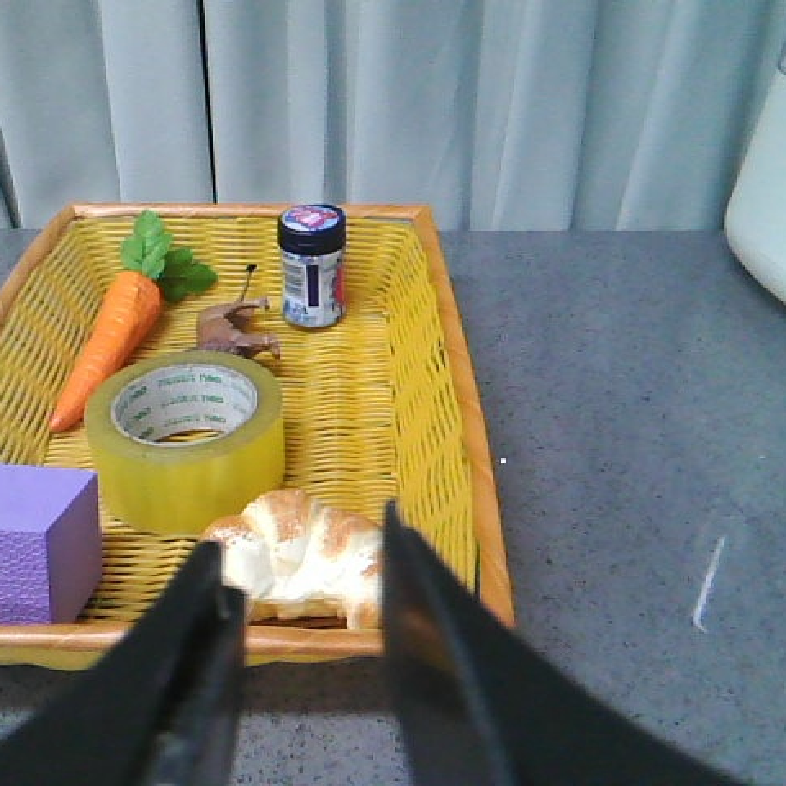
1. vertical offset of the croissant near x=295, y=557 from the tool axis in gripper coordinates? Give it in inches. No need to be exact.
down: 5 inches
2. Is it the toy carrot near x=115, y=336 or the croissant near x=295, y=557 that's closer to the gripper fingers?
the croissant
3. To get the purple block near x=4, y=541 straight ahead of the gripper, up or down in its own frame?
down
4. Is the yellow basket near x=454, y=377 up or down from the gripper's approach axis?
down
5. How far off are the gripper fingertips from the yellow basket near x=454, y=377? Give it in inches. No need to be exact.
13 inches
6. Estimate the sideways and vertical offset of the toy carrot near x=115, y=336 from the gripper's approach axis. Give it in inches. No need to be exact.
left: 5 inches, then down: 4 inches
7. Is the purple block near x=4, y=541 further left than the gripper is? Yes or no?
yes
